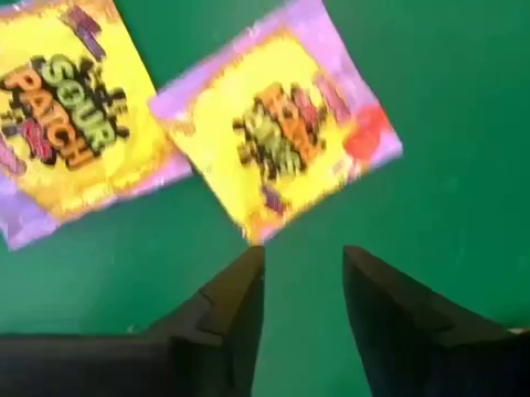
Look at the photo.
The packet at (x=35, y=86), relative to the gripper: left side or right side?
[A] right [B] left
B

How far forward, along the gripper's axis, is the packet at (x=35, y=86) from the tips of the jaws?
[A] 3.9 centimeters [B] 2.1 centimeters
A

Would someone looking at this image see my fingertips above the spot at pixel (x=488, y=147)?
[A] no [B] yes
A

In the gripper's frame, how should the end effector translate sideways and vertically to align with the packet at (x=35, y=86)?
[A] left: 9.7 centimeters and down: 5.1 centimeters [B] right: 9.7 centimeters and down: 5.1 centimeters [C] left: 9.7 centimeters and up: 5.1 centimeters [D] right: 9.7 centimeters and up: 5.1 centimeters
C

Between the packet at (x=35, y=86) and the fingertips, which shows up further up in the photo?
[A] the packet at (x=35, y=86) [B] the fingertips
A

